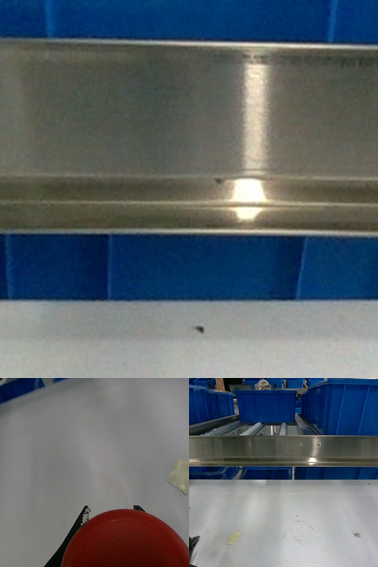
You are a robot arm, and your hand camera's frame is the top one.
Operator: how far away is the surface at (202,27) from the camera in this shot
A rough figure will do.
Robot: 38 cm.
Operator: how far away is the surface at (89,175) from the camera in this shot
A rough figure will do.
Robot: 37 cm.
Operator: how far away is the surface at (100,367) from the camera in this shot
A rough figure will do.
Robot: 43 cm.
